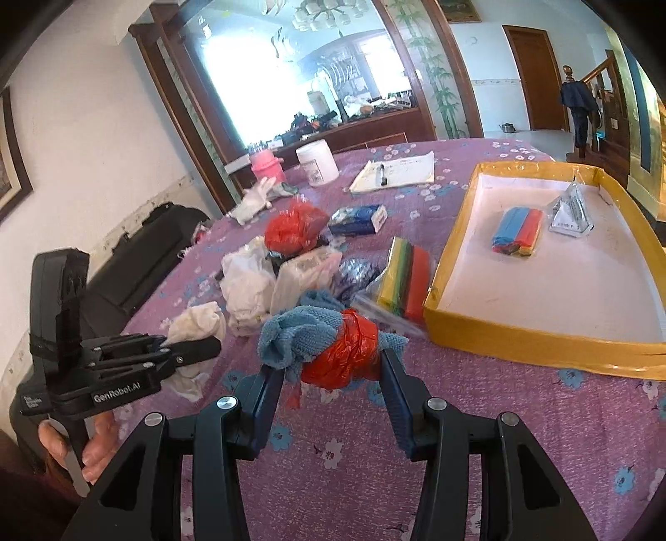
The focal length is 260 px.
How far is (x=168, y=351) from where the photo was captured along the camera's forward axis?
0.502 ft

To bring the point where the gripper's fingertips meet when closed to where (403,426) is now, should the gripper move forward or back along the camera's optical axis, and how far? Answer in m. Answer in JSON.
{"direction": "back", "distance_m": 0.058}

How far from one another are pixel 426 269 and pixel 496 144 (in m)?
0.556

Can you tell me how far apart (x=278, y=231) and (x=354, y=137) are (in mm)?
1125

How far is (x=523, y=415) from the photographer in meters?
0.109

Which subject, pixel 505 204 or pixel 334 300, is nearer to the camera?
pixel 334 300

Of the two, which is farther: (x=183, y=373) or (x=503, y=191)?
(x=503, y=191)

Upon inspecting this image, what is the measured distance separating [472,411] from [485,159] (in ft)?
1.707

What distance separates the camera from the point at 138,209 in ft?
4.235

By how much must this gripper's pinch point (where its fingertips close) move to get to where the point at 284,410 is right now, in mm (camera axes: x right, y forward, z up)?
(-36, 55, -61)

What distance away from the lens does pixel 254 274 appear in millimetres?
246

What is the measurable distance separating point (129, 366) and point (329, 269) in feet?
0.602

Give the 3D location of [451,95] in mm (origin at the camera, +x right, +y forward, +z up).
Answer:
(633, 922, 989)

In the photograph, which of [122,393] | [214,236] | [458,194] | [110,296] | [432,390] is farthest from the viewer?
[110,296]

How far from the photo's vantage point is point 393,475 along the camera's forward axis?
0.118 meters

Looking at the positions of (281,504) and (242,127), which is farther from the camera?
(242,127)

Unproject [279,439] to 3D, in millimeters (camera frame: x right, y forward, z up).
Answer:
(-36, 164, -113)

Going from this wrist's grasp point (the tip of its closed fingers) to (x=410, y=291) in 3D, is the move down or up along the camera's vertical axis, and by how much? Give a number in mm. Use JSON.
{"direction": "up", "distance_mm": 33}

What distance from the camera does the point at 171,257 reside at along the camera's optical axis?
1304mm

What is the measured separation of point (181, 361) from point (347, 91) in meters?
1.461

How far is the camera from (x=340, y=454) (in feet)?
0.463

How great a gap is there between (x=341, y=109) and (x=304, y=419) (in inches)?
56.72

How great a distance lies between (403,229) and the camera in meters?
0.320

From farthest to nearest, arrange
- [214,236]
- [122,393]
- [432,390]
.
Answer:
1. [214,236]
2. [432,390]
3. [122,393]

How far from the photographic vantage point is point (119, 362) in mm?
122

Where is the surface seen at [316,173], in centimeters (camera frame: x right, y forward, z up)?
(-3.1, 60.2, 28.8)

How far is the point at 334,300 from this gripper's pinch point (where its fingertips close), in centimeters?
7.5
